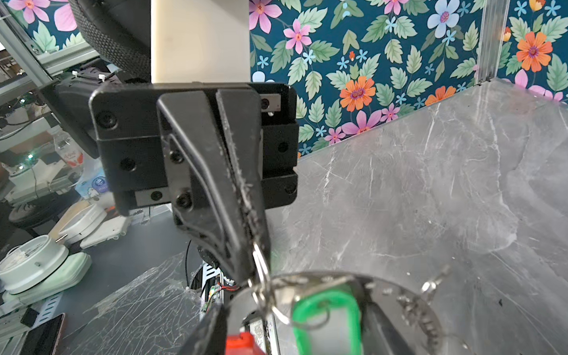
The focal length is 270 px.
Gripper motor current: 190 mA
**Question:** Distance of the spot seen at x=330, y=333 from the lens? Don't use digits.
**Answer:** Nine centimetres.

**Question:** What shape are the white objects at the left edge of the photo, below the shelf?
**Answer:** Round and flat

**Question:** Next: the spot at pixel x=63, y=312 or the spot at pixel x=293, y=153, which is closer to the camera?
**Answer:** The spot at pixel x=293, y=153.

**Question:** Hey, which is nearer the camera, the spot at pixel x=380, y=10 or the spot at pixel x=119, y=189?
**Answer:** The spot at pixel x=119, y=189.

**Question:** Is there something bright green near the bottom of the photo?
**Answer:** Yes, there is a bright green object near the bottom.

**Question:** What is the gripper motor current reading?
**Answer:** The gripper motor current is 190 mA.

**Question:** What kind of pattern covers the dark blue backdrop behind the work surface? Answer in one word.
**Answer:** Floral

